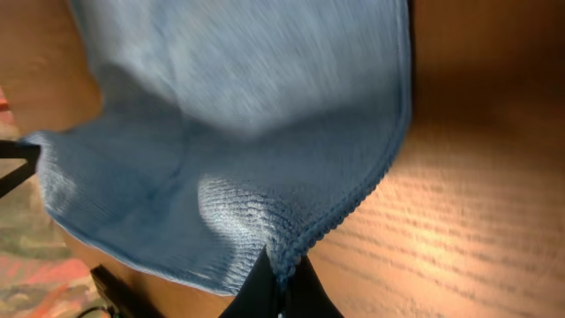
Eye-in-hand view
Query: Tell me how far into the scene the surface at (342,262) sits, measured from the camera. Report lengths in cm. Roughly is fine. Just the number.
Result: 15
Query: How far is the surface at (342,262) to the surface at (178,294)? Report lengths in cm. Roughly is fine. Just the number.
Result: 26
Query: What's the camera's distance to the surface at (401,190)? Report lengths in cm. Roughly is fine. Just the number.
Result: 12
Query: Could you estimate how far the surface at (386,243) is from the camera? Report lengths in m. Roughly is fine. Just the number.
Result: 0.13
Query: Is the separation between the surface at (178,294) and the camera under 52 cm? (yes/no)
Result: yes
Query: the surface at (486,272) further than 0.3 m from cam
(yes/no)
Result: no
